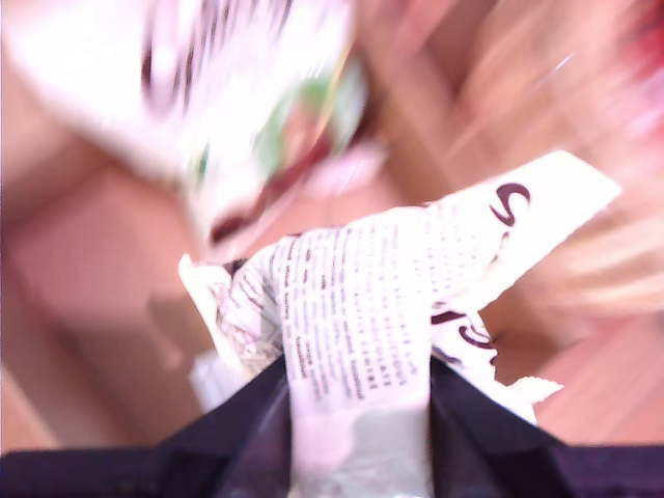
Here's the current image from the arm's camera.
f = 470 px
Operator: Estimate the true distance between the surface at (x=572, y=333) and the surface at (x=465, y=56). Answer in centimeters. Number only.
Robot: 17.3
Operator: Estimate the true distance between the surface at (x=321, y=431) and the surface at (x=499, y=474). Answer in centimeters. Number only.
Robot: 3.4
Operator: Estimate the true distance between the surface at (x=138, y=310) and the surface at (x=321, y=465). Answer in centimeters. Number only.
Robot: 18.6
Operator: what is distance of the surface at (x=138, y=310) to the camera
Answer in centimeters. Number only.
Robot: 24.7
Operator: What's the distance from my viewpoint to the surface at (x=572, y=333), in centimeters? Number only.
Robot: 21.8
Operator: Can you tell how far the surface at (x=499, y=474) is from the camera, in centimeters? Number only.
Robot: 7.2
